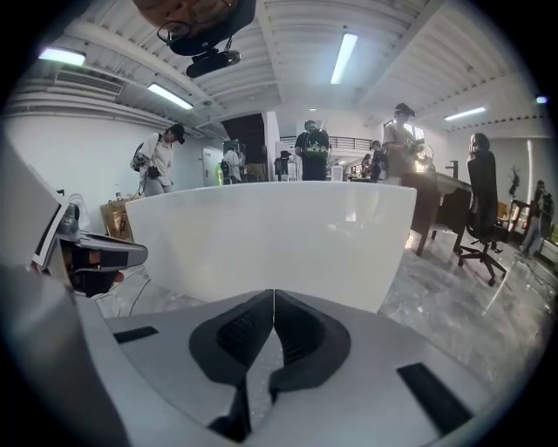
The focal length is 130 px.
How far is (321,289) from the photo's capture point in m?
0.434

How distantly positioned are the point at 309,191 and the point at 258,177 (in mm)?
3218

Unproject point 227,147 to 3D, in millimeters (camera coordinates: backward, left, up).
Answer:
(-3354, 1381, 2255)

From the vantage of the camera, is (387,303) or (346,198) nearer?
(346,198)

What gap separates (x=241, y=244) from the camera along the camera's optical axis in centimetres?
42.8

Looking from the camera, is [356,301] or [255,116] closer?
[356,301]

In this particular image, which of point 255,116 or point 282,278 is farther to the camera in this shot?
point 255,116

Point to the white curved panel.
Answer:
(269, 235)

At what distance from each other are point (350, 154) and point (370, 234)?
344.38 inches

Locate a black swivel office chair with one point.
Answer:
(478, 213)

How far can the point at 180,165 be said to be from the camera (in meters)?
3.366

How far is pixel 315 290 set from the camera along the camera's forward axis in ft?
1.440

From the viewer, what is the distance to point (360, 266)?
38.3 cm

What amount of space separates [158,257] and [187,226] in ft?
1.132

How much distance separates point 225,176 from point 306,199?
2.660m

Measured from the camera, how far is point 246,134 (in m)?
3.705

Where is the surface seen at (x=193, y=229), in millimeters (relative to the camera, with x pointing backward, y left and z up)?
(-449, 311, -9)

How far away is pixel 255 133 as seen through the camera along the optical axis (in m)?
3.655

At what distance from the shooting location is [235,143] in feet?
10.871
